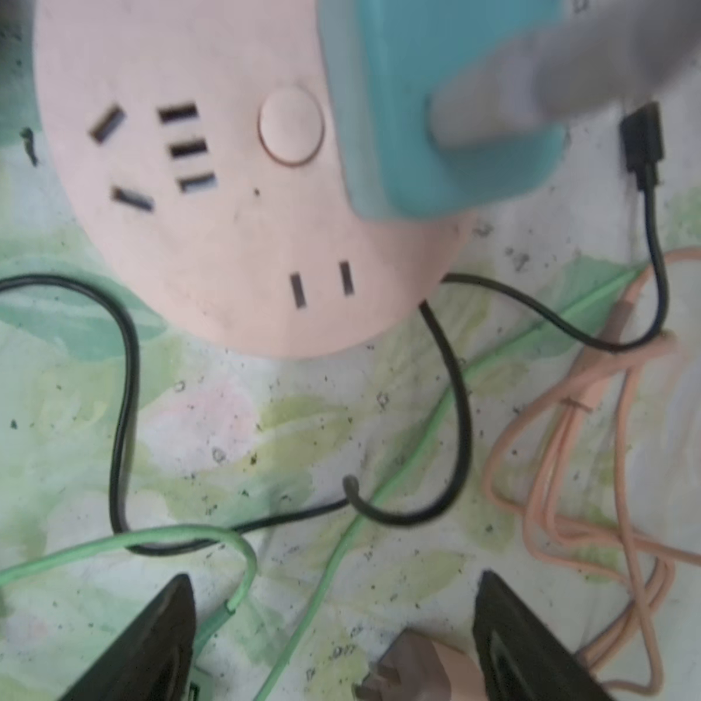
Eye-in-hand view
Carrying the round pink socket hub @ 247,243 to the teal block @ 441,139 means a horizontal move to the right in the frame.
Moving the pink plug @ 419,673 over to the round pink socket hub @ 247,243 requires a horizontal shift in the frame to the left.
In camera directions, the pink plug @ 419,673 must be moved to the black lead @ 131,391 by 3.9 in to the left, 4.5 in up and 1.7 in back.
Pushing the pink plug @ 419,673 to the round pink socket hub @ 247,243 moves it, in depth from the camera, closer
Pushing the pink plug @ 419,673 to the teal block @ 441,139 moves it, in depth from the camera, closer
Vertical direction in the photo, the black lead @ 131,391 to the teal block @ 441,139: up.
